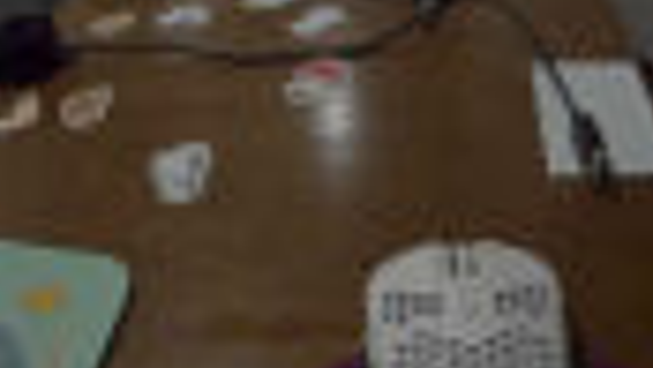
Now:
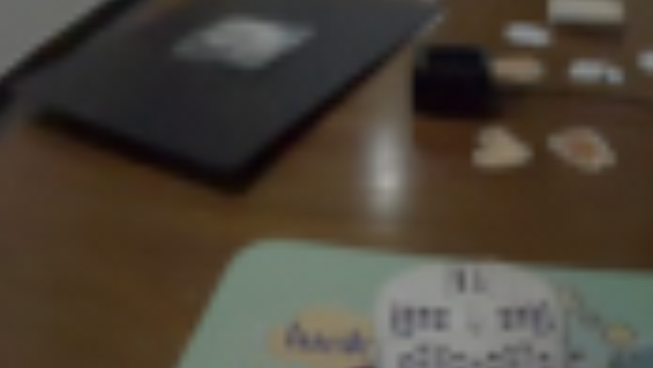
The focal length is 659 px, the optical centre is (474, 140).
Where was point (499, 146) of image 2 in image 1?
[20, 110]
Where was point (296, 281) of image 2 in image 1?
out of view
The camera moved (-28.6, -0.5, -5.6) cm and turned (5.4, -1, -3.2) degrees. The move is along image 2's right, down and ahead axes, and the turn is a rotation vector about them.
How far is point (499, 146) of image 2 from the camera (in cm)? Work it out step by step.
In image 1: (20, 110)
Lens distortion: too large to triangulate
Estimated depth ≈ 39.2 cm
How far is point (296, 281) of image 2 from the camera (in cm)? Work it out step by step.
In image 1: out of view, so can't triangulate
Estimated depth ≈ 28.1 cm
